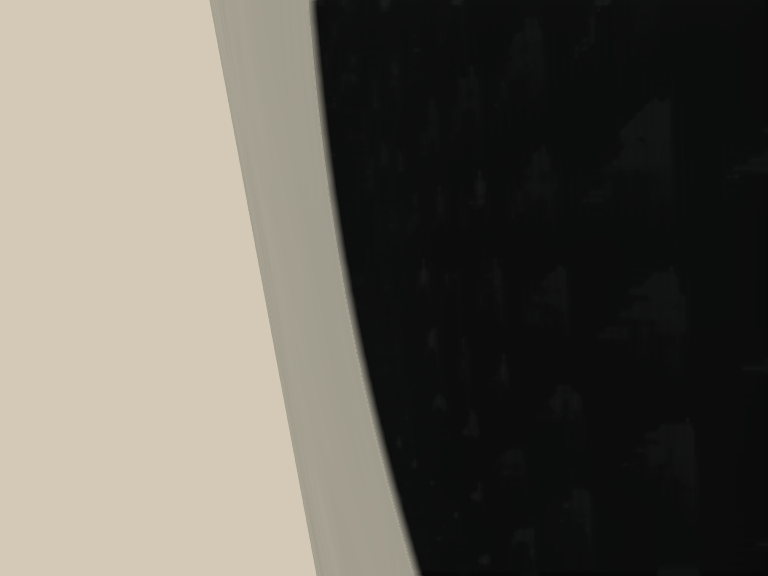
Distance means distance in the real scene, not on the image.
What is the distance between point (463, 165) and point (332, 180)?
1.092 feet

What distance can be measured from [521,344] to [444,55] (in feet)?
0.466

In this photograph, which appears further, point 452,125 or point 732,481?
point 452,125

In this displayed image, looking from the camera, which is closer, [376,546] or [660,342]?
[376,546]

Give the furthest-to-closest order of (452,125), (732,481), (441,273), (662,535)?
1. (441,273)
2. (452,125)
3. (662,535)
4. (732,481)

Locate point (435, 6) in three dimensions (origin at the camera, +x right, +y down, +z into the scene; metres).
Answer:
(0.025, -0.136, 0.209)

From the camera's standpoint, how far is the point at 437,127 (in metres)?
0.229

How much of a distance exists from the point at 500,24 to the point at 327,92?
0.334m

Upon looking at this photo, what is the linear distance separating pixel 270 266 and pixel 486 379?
14.3cm

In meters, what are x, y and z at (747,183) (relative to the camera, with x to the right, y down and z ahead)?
(0.079, -0.023, 0.093)

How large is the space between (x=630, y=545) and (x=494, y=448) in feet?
0.292

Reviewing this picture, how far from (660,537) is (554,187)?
117 millimetres

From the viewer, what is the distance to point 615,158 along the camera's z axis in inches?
4.92

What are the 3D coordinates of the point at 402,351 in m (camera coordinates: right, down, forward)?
(0.016, 0.054, 0.366)

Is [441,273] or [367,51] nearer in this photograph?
[441,273]

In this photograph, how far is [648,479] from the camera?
134 millimetres

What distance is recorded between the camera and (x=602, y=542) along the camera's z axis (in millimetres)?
161

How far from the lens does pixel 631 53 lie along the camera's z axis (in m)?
0.114

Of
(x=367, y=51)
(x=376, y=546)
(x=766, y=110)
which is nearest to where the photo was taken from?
(x=376, y=546)

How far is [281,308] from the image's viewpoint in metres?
0.104

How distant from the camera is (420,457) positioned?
1.217 ft

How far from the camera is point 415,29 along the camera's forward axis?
0.766 feet

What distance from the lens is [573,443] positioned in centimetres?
16.7
